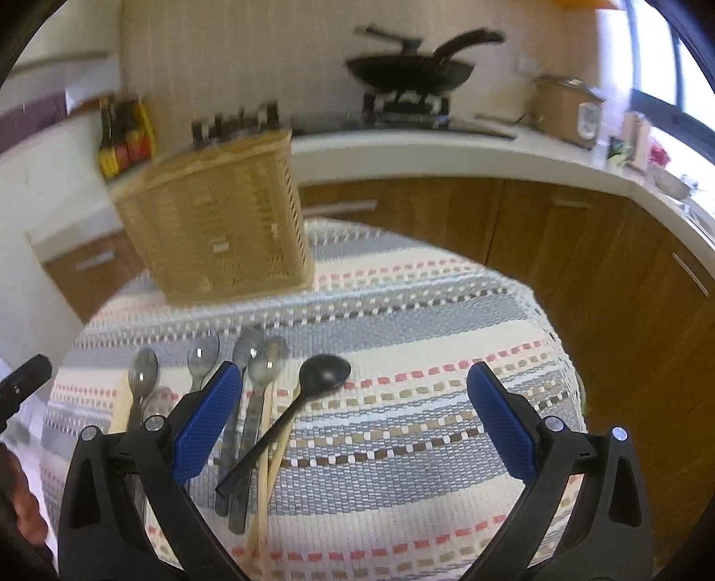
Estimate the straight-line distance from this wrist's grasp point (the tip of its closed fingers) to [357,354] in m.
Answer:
0.091

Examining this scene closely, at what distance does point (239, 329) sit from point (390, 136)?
1.098ft

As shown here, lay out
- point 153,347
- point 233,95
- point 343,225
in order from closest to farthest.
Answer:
point 153,347 → point 343,225 → point 233,95

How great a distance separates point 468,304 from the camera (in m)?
0.248

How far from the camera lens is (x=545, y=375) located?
183 millimetres

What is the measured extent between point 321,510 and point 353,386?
0.096m

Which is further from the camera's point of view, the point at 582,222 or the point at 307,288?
the point at 582,222

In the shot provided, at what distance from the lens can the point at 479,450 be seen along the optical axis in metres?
0.151

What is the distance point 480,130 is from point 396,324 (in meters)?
0.445

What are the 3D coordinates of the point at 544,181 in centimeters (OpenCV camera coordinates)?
(33.3, -19.4, 37.5)

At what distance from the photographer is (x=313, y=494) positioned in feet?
0.458

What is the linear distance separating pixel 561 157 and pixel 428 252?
0.358m

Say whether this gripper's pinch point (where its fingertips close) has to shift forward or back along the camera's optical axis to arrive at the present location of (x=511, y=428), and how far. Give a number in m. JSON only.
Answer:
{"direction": "back", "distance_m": 0.062}

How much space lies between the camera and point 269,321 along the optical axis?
0.818 ft

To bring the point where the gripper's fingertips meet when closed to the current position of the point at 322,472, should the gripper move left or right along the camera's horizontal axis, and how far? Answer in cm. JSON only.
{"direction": "left", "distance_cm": 2.4}

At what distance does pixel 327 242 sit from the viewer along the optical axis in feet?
1.096

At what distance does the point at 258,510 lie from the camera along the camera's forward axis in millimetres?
128

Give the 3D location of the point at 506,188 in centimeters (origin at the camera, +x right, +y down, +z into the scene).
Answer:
(26.2, -17.8, 40.4)

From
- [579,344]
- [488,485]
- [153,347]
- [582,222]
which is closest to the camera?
[488,485]

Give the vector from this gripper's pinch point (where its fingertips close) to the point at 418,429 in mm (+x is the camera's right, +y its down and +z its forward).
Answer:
(42, 59, 40)

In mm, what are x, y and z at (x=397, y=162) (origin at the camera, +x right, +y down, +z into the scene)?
(56, -174, 343)

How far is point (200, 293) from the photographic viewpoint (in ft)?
0.863

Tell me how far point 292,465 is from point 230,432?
0.180ft

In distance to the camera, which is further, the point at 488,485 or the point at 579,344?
the point at 579,344

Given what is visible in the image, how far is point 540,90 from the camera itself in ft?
1.995

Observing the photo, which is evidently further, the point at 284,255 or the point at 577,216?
the point at 577,216

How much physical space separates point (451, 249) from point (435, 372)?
33.3 cm
